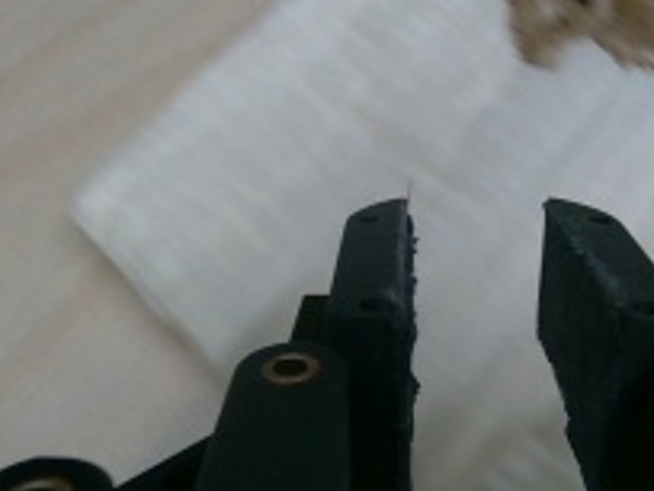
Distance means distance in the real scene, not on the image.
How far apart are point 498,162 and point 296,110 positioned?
0.053m

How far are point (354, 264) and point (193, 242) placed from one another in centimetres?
8.6

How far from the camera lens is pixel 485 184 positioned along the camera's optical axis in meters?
0.164

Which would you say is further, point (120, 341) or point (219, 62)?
point (219, 62)

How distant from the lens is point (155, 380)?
153 mm

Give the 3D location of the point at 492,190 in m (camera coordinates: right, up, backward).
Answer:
(0.040, 0.013, -0.163)

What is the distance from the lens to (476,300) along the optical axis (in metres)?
0.152

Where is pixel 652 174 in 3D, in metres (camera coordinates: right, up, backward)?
(0.079, 0.017, -0.160)

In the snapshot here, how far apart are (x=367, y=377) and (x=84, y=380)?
95 mm

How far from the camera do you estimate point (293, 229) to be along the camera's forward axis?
165mm

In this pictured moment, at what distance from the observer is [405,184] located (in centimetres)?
16.6

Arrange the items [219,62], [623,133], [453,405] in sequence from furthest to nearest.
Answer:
[219,62], [623,133], [453,405]

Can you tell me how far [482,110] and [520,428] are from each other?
79 millimetres

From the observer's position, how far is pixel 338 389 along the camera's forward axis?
6.9 cm

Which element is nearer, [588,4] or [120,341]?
[120,341]

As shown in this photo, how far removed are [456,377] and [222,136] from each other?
83mm

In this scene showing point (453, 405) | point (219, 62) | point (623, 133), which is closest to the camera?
point (453, 405)

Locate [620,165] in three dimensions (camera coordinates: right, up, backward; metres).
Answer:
(0.072, 0.019, -0.162)

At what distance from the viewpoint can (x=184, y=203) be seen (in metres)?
0.171

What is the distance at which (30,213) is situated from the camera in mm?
175

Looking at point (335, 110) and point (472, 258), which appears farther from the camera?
point (335, 110)

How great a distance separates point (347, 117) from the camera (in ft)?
0.580

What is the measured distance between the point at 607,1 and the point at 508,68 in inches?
1.51
